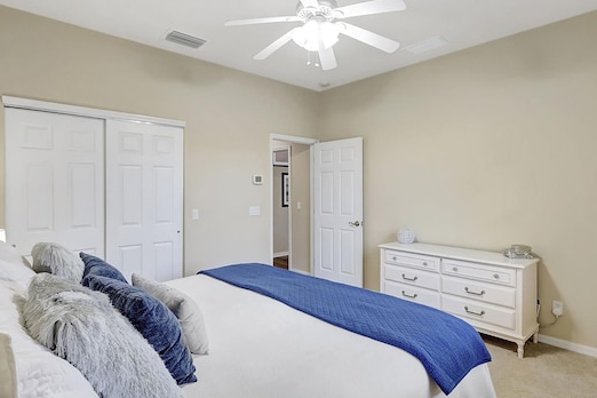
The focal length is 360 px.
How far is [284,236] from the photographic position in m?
7.52

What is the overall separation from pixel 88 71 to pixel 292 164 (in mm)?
3106

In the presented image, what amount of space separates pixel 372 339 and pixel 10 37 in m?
3.44

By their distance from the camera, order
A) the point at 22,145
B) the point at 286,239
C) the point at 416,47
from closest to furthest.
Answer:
the point at 22,145, the point at 416,47, the point at 286,239

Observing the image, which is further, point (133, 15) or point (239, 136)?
point (239, 136)

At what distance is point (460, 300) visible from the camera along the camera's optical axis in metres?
3.34

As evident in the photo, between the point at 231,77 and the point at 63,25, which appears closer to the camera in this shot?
the point at 63,25

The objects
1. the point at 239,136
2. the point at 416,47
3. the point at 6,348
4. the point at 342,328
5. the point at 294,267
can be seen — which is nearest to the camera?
the point at 6,348

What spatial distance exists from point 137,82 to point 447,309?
3.68 m

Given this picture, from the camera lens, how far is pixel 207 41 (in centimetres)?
341

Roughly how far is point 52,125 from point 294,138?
9.20ft

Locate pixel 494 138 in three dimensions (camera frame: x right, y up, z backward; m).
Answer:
(1.90, 0.59, -3.54)

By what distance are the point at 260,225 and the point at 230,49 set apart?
6.87 ft

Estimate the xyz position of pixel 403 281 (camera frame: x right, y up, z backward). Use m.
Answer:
(1.08, -0.85, -3.76)

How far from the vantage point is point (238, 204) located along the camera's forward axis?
4.31 metres

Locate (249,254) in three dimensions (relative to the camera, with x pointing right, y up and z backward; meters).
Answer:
(-0.61, -0.69, -4.43)

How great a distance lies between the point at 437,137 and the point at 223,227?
8.51 feet

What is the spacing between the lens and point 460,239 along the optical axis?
378cm

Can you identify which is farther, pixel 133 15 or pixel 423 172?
pixel 423 172

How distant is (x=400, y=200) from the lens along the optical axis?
168 inches

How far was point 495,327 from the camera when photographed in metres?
3.14

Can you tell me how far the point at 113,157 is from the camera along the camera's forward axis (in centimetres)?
331

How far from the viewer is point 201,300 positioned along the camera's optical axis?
2125 mm
